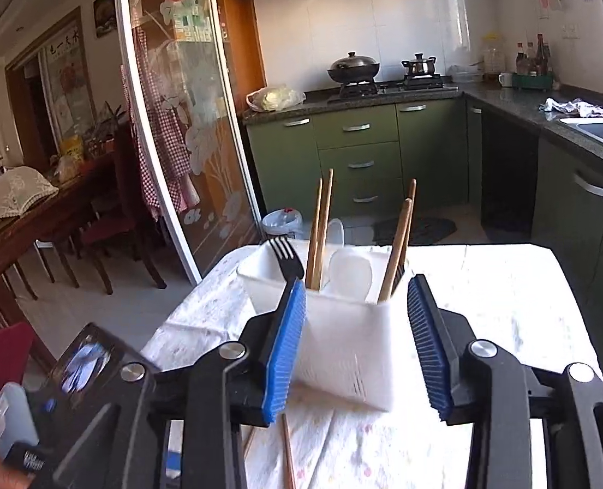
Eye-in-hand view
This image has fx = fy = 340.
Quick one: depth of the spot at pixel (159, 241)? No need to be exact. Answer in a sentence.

It's 2.4 m away.

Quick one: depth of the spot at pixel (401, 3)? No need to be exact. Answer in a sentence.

It's 1.8 m away.

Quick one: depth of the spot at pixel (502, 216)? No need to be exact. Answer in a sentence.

It's 1.3 m away.

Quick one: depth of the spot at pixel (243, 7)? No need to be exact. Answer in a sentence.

It's 1.8 m away.

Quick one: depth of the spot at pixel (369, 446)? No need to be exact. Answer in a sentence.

It's 0.3 m away.

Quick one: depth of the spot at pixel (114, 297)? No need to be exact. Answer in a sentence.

It's 1.9 m away.

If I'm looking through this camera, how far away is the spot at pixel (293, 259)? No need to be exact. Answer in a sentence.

The depth is 0.3 m.

